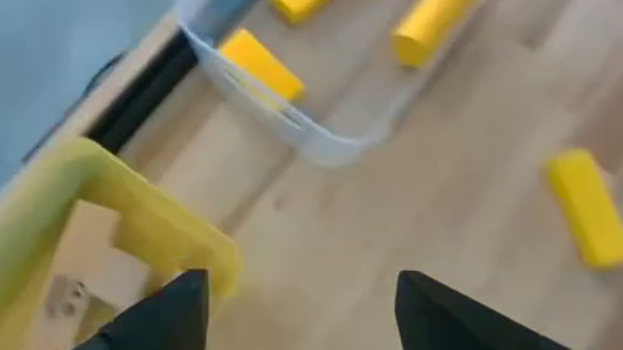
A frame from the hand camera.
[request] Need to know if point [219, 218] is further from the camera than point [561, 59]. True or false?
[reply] false
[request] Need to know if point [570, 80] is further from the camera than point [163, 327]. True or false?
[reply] true
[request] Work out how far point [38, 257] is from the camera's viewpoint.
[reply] Approximately 30.5 cm.
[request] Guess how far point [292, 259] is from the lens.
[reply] It's 32.5 cm away.
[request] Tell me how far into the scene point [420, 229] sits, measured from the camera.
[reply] Depth: 33.8 cm.
